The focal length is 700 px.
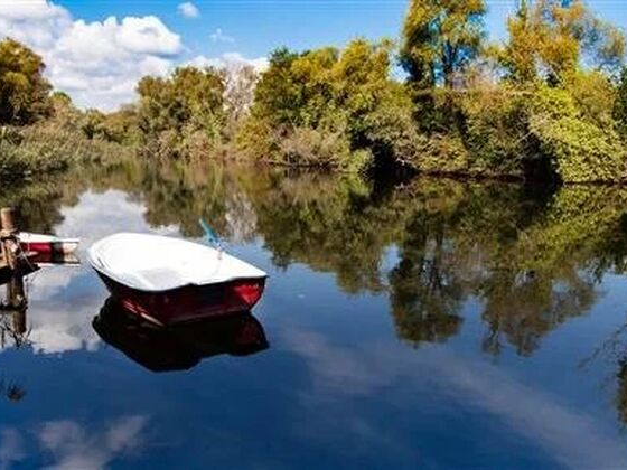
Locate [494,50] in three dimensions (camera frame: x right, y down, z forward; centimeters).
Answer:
(946, -964, 3689)

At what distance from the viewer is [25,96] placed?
174 ft

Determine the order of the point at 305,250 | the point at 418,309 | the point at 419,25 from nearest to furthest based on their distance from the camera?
1. the point at 418,309
2. the point at 305,250
3. the point at 419,25

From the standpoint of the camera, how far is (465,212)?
908 inches

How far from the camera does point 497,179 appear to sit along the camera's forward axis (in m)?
37.0

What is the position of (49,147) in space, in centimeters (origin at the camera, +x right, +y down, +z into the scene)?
(-1618, -539, 4314)

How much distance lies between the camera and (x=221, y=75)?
73642 millimetres

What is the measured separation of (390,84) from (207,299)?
34621 mm

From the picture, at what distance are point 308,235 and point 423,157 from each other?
23112mm

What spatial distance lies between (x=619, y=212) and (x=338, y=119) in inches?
884

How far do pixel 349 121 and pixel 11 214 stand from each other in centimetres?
3159

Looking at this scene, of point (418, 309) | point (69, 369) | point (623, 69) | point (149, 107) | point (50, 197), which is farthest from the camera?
point (149, 107)

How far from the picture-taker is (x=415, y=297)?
1197cm

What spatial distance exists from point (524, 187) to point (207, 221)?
1680 cm

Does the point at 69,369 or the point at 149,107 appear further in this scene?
the point at 149,107

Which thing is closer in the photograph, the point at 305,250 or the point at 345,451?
the point at 345,451

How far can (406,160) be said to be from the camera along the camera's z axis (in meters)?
40.8

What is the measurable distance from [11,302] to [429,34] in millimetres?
33385

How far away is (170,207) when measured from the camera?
84.8 feet

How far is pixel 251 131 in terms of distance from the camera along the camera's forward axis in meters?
55.9

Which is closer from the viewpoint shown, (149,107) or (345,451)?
(345,451)

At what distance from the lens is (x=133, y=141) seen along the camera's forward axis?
261ft

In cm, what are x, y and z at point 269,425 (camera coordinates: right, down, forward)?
(-43, 185, 682)
